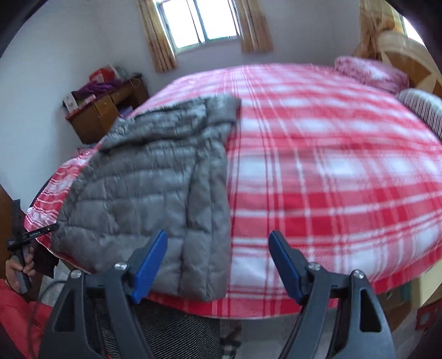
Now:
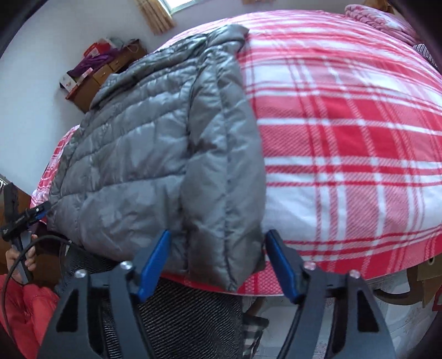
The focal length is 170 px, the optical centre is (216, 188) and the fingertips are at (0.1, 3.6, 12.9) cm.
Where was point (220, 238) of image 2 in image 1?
[204, 275]
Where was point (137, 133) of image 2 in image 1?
[151, 202]
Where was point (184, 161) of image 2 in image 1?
[183, 230]
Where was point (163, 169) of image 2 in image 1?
[169, 232]
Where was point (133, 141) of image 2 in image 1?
[148, 208]
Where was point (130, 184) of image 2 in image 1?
[146, 238]
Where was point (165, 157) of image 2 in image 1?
[171, 225]
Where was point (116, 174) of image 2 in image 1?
[134, 228]
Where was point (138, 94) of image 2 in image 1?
[148, 160]
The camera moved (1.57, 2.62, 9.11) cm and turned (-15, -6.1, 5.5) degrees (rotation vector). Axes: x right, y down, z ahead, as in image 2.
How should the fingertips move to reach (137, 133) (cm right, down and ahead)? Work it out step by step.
Same point in image 1: (151, 202)
Lens distortion: too large to triangulate
Depth by eye ≈ 18.5 cm
Right of the camera ≈ -9.7 cm
Down from the camera ≈ -6.8 cm
Offset = (right, down, depth) − fingertips = (-9.7, -6.8, 18.5) − (0.1, 3.6, 12.9) = (-9.8, -10.4, 5.6) cm
Would the fingertips close on that exact spot? no
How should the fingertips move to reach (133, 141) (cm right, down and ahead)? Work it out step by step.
Same point in image 1: (148, 208)
Lens distortion: too large to triangulate
Depth by eye ≈ 18.2 cm
Right of the camera ≈ -10.1 cm
Down from the camera ≈ -5.7 cm
Offset = (right, down, depth) − fingertips = (-10.1, -5.7, 18.2) − (0.1, 3.6, 12.9) = (-10.2, -9.3, 5.3) cm
Would the fingertips close on that exact spot? no
